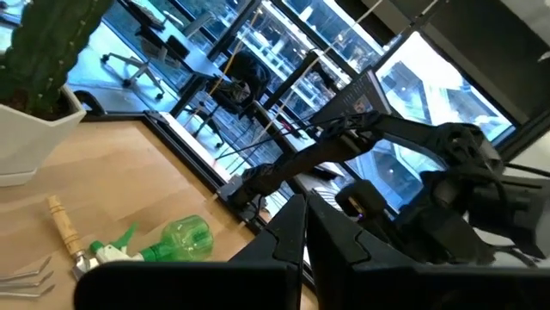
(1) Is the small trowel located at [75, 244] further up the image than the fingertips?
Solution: no
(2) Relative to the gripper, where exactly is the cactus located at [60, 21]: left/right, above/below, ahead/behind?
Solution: 262 millimeters to the left, 94 millimeters up, 255 millimeters forward
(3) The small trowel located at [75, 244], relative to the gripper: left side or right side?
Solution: left
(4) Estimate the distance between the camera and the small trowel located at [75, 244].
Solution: 384 millimeters
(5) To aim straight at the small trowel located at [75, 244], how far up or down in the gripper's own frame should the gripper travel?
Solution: 190 millimeters down
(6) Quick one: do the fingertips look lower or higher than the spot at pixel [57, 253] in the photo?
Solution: higher
